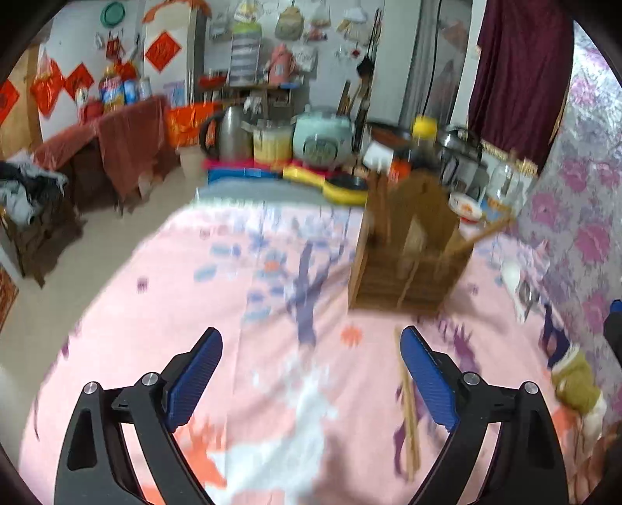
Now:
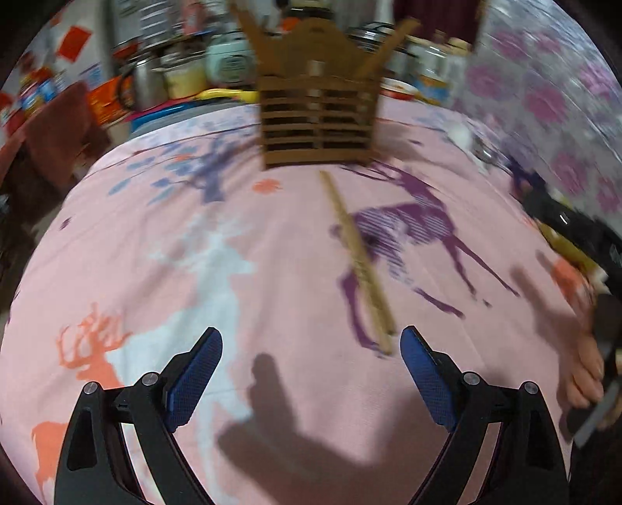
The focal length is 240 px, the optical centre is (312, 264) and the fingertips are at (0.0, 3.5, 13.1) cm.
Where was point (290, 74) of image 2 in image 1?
[394, 237]
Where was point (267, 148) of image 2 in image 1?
[357, 294]
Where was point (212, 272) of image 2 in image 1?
[306, 412]
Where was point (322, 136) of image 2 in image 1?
[403, 294]
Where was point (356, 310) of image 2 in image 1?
[399, 454]
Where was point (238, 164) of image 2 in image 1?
[328, 300]
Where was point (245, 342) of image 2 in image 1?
[325, 468]
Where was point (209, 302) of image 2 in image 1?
[302, 435]
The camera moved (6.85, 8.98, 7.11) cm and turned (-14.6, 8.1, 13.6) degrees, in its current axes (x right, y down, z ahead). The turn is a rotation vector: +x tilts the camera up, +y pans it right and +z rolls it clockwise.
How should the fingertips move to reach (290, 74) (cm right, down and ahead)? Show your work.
Match in image 1: (394, 237)
Lens distortion: too large to triangulate
Estimated depth ≈ 19.3 cm
Right of the camera ≈ -2.2 cm
Down from the camera ≈ -20.1 cm
Offset = (right, down, depth) - fingertips = (-2.2, -20.1, 19.3) - (0.0, 3.5, 13.1) = (-2.2, -23.6, 6.2) cm
Is that point where the fingertips would close? no
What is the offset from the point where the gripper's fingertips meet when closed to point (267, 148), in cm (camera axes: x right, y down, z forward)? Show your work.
Match in image 1: (357, 294)
Lens distortion: too large to triangulate
Estimated depth ≈ 25.8 cm
Right of the camera ≈ -5.3 cm
Down from the camera ≈ -13.9 cm
Offset = (right, down, depth) - fingertips = (-5.3, -13.9, 25.8) - (0.0, 3.5, 13.1) = (-5.3, -17.4, 12.7) cm
Is that point where the fingertips would close? no
